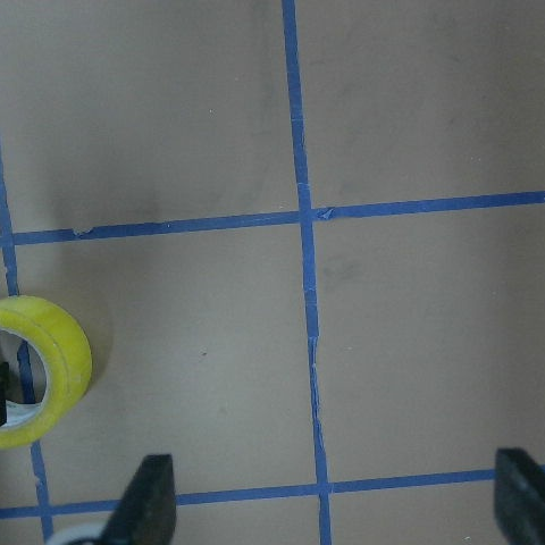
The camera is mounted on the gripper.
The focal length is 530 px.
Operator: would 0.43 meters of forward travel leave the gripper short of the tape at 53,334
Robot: nope
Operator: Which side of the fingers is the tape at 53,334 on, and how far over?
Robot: Laterally, the tape at 53,334 lies away from the gripper tips by 193 millimeters to the left.
